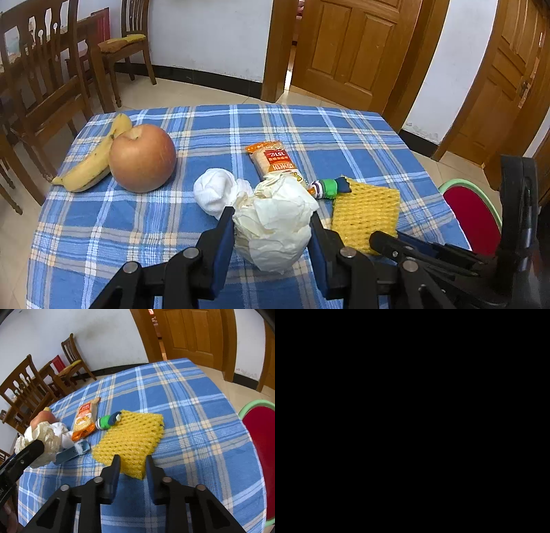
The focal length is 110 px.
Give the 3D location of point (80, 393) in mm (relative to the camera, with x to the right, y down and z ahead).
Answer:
(-167, -82, 295)

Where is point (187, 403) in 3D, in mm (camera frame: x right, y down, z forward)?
(78, -28, 162)

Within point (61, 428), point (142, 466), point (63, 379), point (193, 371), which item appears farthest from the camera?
point (63, 379)

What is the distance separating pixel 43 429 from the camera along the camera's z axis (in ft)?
0.348

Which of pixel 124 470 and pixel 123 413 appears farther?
pixel 123 413

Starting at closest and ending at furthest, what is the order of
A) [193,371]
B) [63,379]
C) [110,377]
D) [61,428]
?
[61,428], [193,371], [110,377], [63,379]

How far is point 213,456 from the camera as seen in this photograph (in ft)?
0.341

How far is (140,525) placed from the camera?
80 mm

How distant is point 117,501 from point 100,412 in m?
0.158

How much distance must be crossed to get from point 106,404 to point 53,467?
0.551ft

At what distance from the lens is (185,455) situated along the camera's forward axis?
11.7cm

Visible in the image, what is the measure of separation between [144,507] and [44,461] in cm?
13.2

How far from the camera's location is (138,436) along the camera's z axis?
0.134m

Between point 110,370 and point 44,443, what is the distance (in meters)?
1.704

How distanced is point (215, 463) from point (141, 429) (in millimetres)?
99

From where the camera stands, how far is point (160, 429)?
13.7cm

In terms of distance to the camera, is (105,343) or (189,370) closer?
(189,370)

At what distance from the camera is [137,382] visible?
23.7 centimetres

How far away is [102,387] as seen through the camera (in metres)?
0.269

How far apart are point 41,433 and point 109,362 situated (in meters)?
1.627

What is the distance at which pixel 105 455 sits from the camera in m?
0.133

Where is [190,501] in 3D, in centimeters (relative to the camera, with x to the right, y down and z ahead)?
(3.8, 5.6, 5.8)

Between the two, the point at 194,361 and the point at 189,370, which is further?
the point at 194,361
